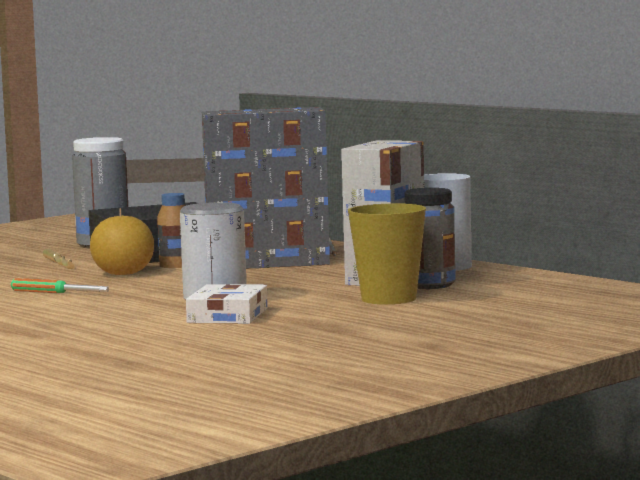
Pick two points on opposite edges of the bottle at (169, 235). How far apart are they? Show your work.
Physical size ~ 9.6 cm
Edges: (168, 267), (171, 193)
Size in pixels = sqrt((171 - 168)**2 + (267 - 193)**2) = 74 px
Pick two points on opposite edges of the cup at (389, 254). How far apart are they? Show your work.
Physical size ~ 7.4 cm
Edges: (355, 254), (420, 254)
Size in pixels = 420 - 355 = 65 px
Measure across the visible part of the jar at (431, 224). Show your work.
Physical size ~ 11.8 cm
Edges: (427, 188), (440, 288)
Size in pixels = sqrt((440 - 427)**2 + (288 - 188)**2) = 101 px
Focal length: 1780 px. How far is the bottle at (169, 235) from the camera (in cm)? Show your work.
Depth = focal length * physical size / size in pixels = 1780 * 9.6 / 74 = 230.9 cm
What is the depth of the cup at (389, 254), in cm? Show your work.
Depth = focal length * physical size / size in pixels = 1780 * 7.4 / 65 = 202.6 cm
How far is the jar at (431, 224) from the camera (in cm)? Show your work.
Depth = focal length * physical size / size in pixels = 1780 * 11.8 / 101 = 208.0 cm
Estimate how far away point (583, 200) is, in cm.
251.6
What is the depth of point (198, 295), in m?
1.948
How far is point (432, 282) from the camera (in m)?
2.087
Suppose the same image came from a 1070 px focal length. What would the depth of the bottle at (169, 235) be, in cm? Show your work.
Depth = focal length * physical size / size in pixels = 1070 * 9.6 / 74 = 138.8 cm
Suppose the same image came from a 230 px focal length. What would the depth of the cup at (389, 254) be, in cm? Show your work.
Depth = focal length * physical size / size in pixels = 230 * 7.4 / 65 = 26.2 cm
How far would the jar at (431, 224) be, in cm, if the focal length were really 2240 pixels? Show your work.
Depth = focal length * physical size / size in pixels = 2240 * 11.8 / 101 = 261.7 cm
